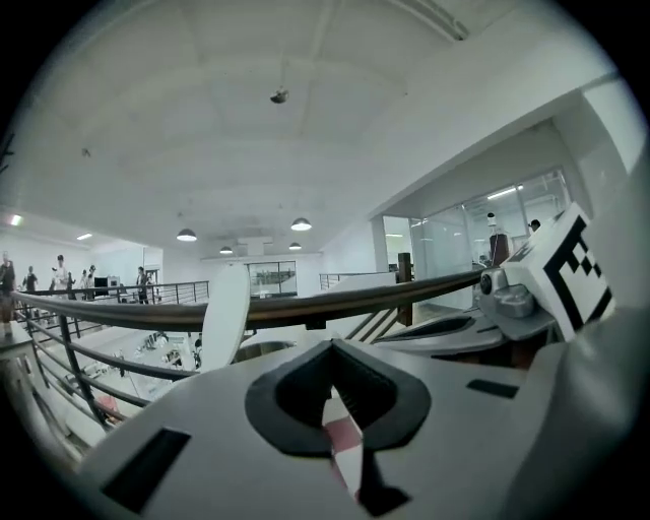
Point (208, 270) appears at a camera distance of 17.3 feet.
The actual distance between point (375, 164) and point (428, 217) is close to 7.6 feet.
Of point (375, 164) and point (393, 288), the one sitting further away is point (375, 164).
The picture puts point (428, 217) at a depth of 12.0 feet.
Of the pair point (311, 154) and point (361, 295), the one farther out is point (311, 154).
